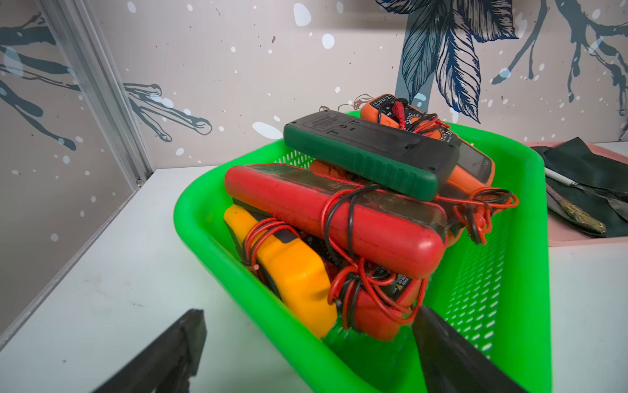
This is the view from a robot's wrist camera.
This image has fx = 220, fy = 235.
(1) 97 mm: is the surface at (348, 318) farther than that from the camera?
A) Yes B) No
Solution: A
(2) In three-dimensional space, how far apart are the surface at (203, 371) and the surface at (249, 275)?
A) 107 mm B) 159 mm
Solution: A
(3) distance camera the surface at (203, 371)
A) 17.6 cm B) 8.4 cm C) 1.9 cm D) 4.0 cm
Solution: A
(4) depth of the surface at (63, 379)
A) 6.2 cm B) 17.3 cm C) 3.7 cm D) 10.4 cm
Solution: B
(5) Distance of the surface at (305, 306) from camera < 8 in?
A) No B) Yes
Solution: B
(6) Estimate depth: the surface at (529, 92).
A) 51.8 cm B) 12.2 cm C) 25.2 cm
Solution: A
